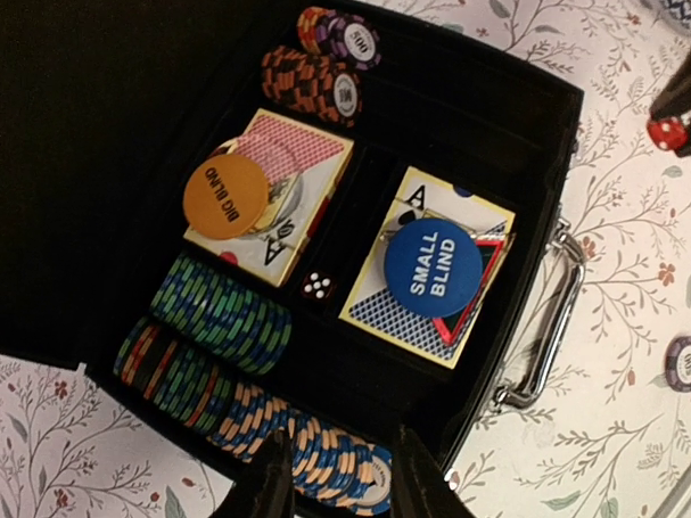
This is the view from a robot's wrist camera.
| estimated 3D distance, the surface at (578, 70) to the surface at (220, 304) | 12.0 in. |
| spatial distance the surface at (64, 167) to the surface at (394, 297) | 7.1 in. |
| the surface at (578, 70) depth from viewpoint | 9.5 in. |
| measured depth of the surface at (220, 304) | 7.3 in. |
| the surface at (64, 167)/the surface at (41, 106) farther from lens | The surface at (64, 167). |
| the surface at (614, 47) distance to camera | 9.7 in. |
